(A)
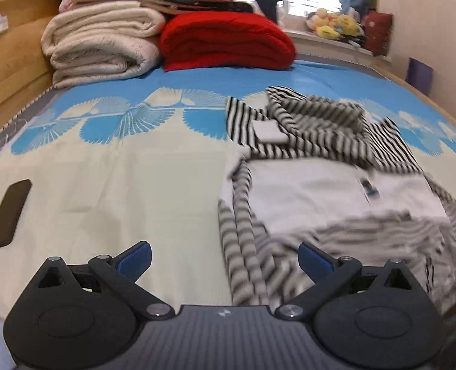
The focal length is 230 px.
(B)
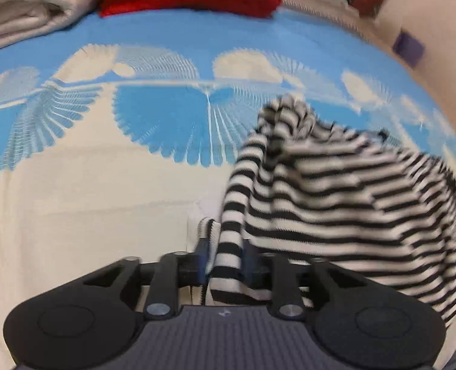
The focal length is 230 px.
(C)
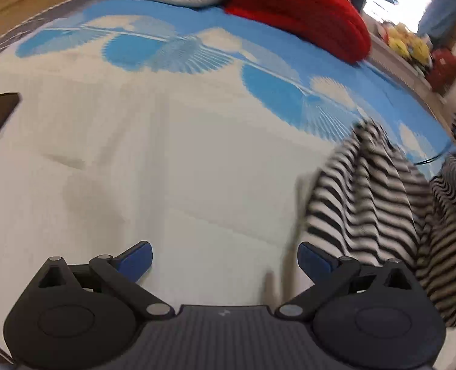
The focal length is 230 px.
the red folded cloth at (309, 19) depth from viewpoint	0.607 m
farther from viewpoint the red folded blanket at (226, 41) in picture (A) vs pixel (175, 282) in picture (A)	the red folded blanket at (226, 41) in picture (A)
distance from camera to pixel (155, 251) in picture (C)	0.178 m
